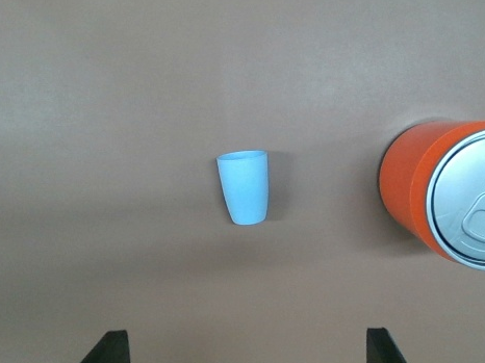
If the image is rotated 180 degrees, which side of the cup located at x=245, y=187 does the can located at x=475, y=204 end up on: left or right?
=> left
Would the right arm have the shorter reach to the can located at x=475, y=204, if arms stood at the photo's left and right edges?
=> yes
